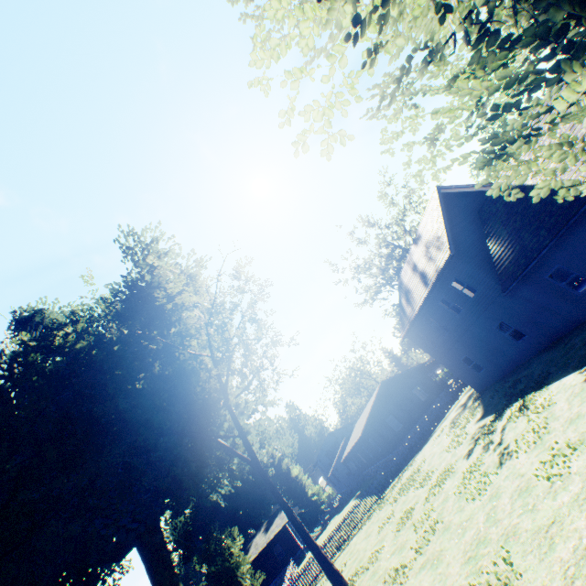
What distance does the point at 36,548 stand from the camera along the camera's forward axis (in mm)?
19078

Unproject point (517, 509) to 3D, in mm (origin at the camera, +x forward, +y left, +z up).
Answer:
(7574, -5811, -5598)

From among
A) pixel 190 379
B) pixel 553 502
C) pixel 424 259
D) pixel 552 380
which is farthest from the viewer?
pixel 424 259

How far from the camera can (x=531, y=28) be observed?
1.17m

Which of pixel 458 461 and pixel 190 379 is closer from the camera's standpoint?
pixel 458 461

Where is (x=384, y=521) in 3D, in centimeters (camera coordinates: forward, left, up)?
(1814, -564, -1414)

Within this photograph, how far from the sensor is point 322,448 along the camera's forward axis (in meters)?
61.6

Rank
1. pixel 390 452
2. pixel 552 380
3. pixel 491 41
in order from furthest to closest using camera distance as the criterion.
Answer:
pixel 390 452 → pixel 552 380 → pixel 491 41

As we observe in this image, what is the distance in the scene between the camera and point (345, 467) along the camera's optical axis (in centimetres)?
5078

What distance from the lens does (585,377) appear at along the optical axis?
9.85 meters

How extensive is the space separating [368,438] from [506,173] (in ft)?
98.0

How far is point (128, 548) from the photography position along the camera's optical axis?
26.7 metres

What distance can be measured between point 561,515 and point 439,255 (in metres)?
15.6

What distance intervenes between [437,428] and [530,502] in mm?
22061

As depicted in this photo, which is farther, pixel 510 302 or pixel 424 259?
pixel 424 259

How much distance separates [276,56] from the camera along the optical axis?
2.18 m

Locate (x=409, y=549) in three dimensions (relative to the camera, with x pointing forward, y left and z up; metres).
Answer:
(11.52, -4.59, -10.10)

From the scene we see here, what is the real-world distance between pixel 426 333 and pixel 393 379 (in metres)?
14.2

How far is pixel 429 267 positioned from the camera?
20922 millimetres

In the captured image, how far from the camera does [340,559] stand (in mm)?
20453

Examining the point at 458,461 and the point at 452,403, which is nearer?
the point at 458,461

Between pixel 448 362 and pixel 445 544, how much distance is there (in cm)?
1645

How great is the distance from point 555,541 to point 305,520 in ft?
183
